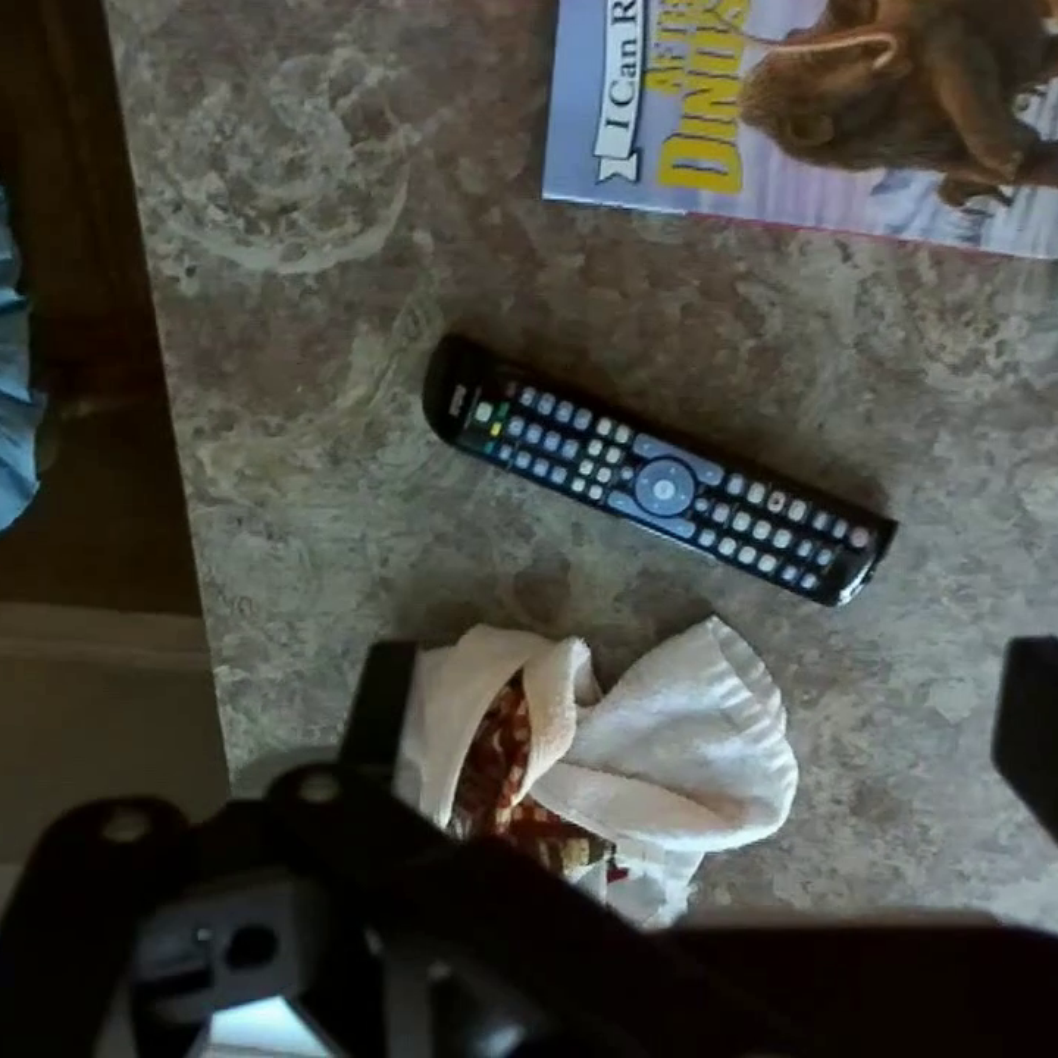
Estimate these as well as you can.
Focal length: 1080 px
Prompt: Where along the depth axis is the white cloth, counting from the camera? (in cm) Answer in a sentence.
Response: Along the camera's viewing axis, the white cloth is 52.7 centimetres out.

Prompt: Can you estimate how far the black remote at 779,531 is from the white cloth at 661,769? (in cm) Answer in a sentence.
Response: The white cloth at 661,769 and the black remote at 779,531 sit about 14.3 centimetres from each other.

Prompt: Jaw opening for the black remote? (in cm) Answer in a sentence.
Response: The black remote measures 4.1 centimetres across.

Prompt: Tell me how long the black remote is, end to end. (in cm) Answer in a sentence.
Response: End to end, the black remote spans about 20.5 centimetres.

